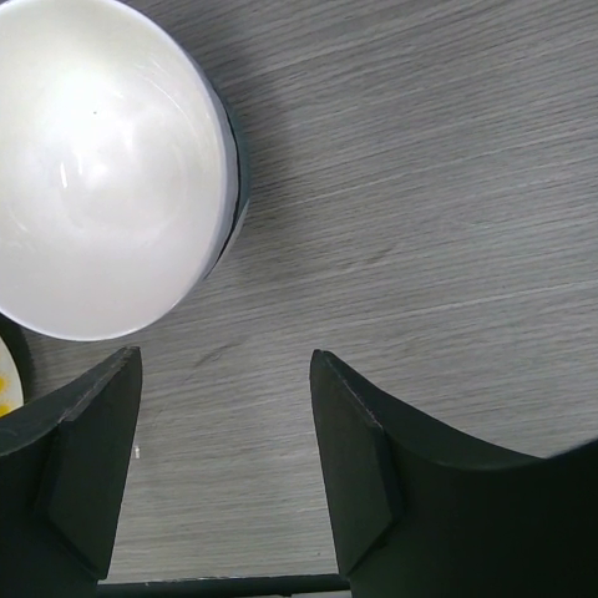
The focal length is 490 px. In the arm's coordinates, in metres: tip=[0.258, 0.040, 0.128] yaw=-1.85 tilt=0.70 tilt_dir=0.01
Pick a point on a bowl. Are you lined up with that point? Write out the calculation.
Bowl: pixel (79, 152)
Going straight down, the gripper lands at: (277, 288)
Offset right in the picture: about -0.085 m
Offset up in the picture: about 0.066 m
Picture right, in the arm's axes = (cos(yaw), sin(yaw)) = (cos(-1.85), sin(-1.85)) = (-0.276, -0.961)
Picture up, in the arm's axes = (-sin(yaw), cos(yaw)) = (0.961, -0.276)
Move = offset right * picture right + offset up * picture up = -0.085 * (-0.276, -0.961) + 0.066 * (0.961, -0.276) = (0.087, 0.063) m
Goal = tip + move = (0.258, 0.040) + (0.087, 0.063) = (0.345, 0.103) m
Length of the move = sqrt(0.087^2 + 0.063^2) = 0.107 m
Lined up (within 0.02 m)? 0.107 >= 0.02, so no
